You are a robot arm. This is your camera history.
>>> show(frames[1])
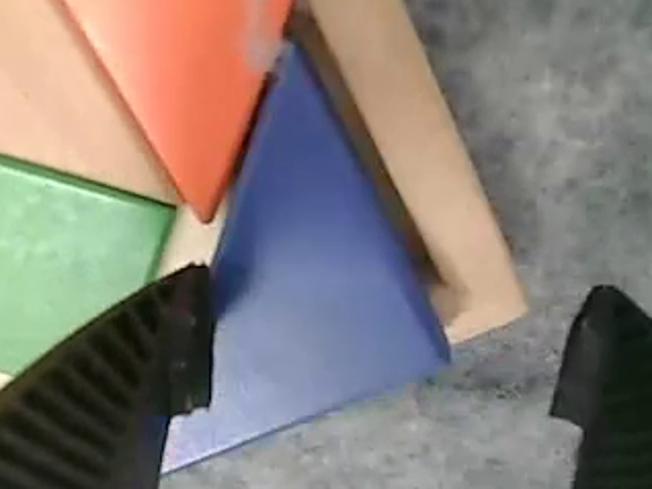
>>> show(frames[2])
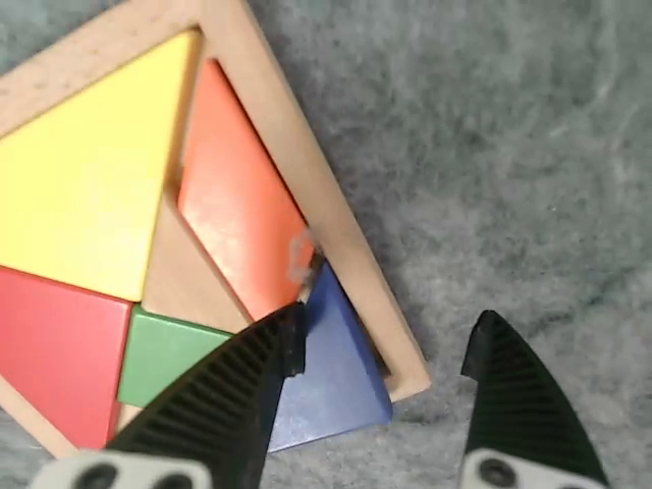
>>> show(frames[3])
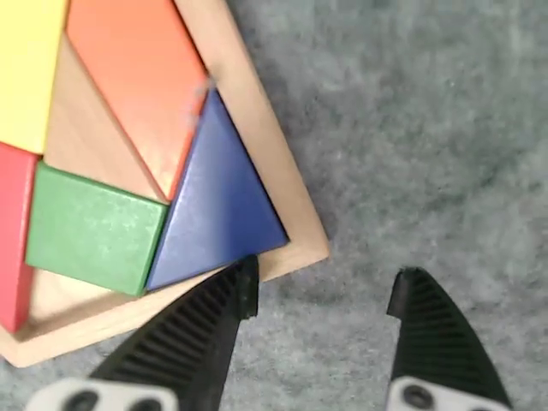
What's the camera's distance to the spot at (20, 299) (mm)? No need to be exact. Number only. 130
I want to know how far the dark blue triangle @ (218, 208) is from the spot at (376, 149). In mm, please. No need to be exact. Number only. 49
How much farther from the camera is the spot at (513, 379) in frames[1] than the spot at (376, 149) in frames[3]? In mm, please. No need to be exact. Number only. 40
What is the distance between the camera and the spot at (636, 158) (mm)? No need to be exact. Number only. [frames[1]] 131
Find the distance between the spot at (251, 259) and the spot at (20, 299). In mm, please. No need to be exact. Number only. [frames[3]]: 81
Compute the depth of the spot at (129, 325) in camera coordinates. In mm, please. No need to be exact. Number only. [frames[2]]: 127
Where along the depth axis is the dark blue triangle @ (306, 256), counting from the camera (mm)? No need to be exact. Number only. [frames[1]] 123
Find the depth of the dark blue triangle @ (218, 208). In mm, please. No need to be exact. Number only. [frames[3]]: 112
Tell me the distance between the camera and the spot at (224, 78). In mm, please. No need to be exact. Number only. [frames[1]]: 114
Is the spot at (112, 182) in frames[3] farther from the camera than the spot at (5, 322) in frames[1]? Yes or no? no
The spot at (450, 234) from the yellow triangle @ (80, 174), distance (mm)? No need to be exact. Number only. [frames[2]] 93
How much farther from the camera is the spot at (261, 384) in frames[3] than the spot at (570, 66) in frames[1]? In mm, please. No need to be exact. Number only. 28
